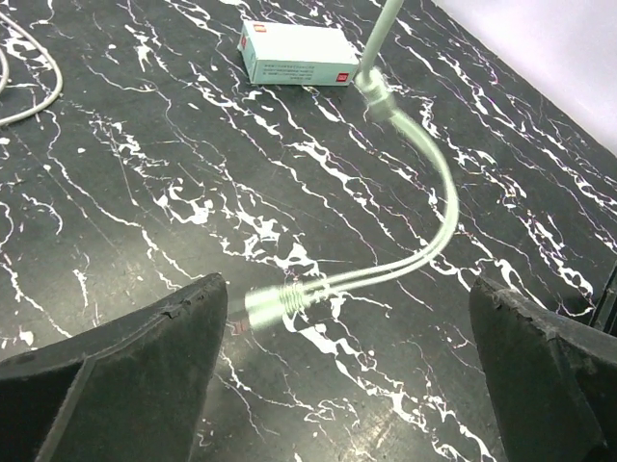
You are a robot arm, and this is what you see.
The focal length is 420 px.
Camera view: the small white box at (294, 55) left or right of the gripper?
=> left
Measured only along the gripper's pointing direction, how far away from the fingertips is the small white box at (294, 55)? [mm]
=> 324 mm
